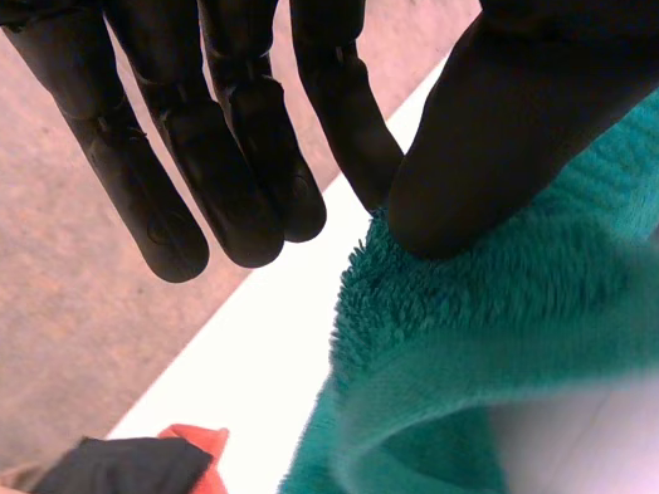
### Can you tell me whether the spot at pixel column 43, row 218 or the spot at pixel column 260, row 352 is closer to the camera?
The spot at pixel column 260, row 352

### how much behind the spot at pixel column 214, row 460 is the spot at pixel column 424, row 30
42.7 cm

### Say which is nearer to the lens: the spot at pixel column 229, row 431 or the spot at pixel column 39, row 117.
The spot at pixel column 229, row 431

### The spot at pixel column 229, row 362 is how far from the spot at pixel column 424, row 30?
62.3 cm

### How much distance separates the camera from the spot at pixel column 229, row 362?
54.0 cm

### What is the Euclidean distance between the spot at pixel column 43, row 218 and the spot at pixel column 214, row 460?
38.4 cm

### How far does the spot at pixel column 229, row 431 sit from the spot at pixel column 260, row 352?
9.8 cm

